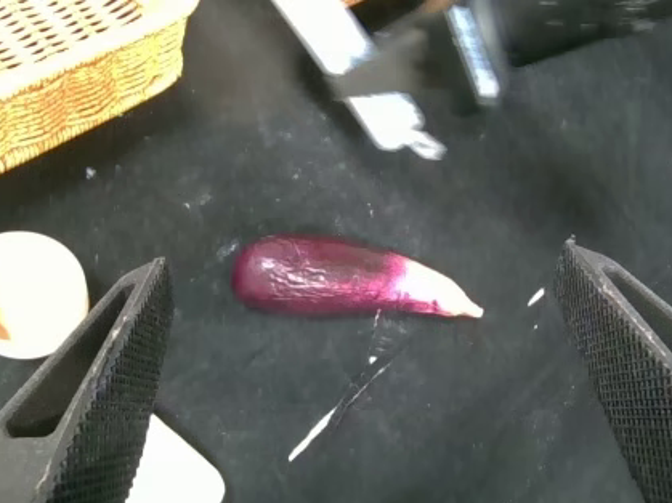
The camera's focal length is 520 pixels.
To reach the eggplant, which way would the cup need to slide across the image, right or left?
Right
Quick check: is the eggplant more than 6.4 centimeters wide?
No
